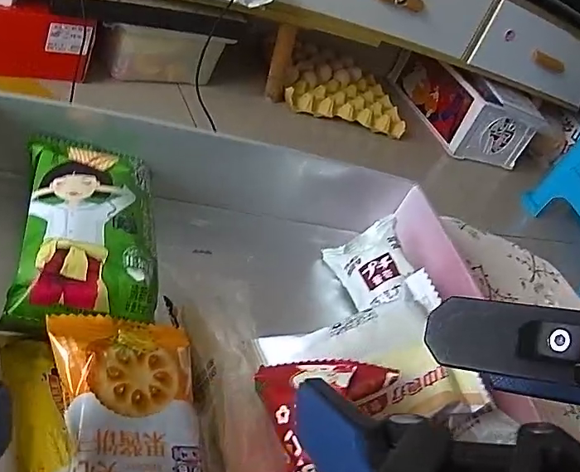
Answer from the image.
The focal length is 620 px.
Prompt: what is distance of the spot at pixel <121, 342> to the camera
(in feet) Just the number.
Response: 0.6

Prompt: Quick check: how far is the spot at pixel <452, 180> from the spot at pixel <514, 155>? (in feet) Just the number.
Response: 0.9

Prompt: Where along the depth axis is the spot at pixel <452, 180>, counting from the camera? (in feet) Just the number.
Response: 4.2

